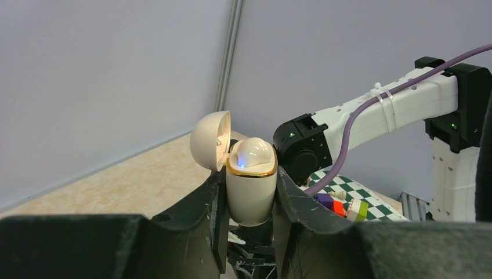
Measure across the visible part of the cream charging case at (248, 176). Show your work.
True span ≈ 5.4 cm
Edges: (208, 114), (271, 211)
Span in the image = √((271 - 208)² + (211 - 114)²) = 116 px
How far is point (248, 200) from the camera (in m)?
0.10
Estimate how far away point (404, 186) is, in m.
0.81
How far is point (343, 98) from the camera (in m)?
0.81
